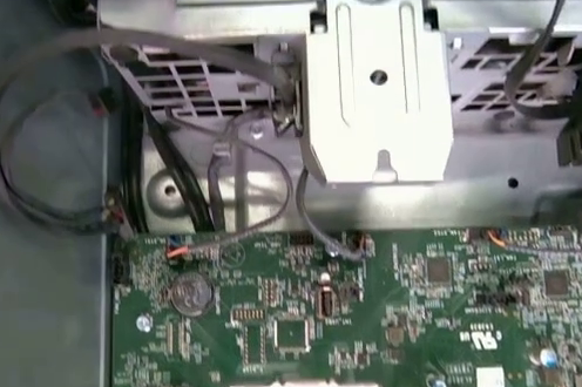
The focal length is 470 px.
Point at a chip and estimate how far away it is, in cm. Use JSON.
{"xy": [556, 278], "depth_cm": 22.9}
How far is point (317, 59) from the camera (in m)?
0.135
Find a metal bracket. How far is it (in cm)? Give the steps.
Position in the image: (376, 94)
Edges: (304, 62), (444, 59)
Span in pixels = sqrt((444 - 304)**2 + (62 - 59)**2) = 140 px
Real span ~ 4.2 cm
Depth = focal length * real span / span in pixels = 470 * 4.2 / 140 = 14.1 cm
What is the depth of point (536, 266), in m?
0.230
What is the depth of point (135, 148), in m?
0.236
